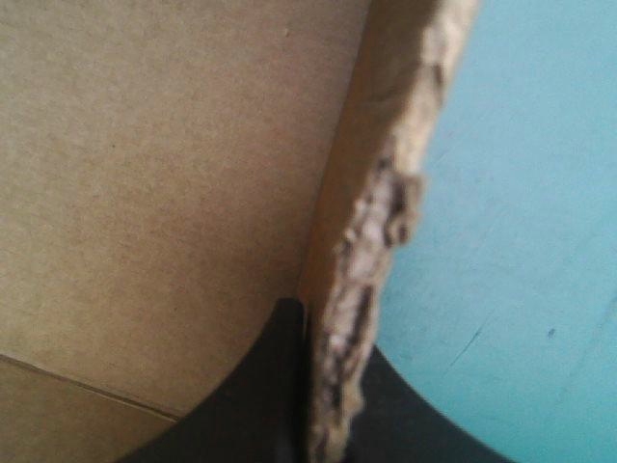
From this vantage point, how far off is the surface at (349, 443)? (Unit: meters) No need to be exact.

0.06 m

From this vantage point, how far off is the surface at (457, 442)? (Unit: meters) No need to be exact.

0.06 m

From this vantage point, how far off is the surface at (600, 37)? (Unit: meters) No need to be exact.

0.23 m

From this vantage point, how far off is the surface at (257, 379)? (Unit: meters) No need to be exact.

0.08 m

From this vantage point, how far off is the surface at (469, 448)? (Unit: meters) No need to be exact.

0.06 m

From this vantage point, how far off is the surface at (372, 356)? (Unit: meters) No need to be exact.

0.09 m

